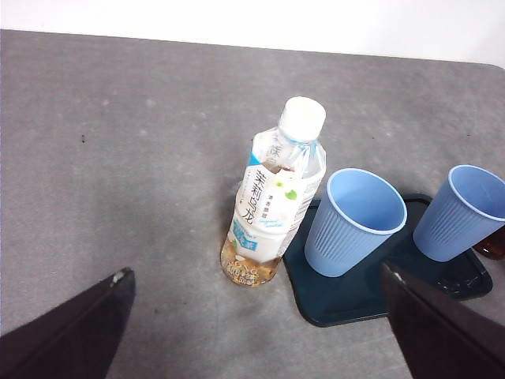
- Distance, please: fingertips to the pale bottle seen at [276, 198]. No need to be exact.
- approximately 0.16 m
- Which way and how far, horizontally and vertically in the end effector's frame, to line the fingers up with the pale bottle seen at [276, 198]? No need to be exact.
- 0.01 m right, then 0.03 m down
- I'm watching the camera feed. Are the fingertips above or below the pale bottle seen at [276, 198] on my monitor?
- below
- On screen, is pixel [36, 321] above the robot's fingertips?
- no
